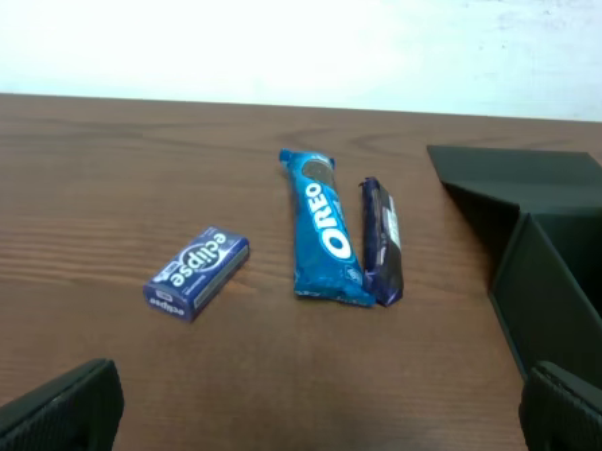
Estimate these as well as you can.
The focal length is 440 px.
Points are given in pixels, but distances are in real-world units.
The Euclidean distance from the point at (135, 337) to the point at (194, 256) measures 2.6 inches.
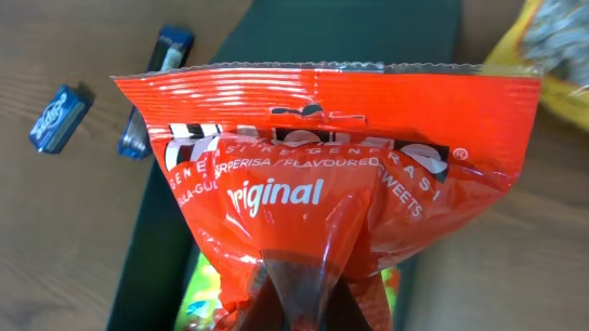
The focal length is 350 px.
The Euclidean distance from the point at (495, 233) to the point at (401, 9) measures 7.7 inches.
